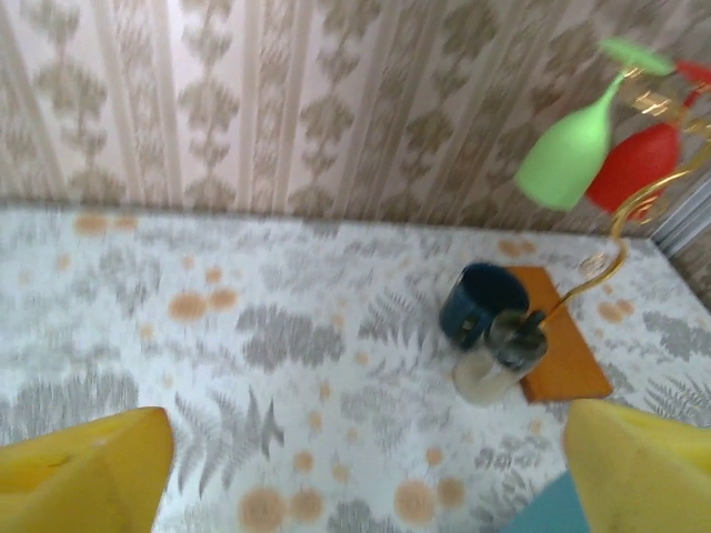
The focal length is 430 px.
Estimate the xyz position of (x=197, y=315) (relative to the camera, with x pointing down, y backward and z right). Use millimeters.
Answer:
(57, -503, -189)

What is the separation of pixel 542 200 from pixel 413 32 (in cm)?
24.4

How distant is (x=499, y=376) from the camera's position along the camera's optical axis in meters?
0.46

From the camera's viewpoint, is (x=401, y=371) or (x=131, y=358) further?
(x=401, y=371)

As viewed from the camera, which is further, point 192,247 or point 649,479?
point 192,247

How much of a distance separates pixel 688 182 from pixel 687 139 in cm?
11.9

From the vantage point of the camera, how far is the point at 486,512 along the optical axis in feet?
1.42

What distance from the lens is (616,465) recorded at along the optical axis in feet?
0.25

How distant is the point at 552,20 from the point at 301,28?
288 millimetres

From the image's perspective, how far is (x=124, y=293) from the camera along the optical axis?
49.9 cm

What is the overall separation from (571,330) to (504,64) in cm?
36.5

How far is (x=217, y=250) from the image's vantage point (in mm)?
572

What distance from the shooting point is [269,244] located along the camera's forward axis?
0.60 metres

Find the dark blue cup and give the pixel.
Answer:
[483,303]

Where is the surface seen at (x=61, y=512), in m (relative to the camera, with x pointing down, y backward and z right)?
(0.036, -0.063, -0.044)

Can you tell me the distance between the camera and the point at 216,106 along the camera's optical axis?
0.51 metres

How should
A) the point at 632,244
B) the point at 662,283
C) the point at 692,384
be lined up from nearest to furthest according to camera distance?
the point at 692,384
the point at 662,283
the point at 632,244

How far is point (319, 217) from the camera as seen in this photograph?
2.191 feet
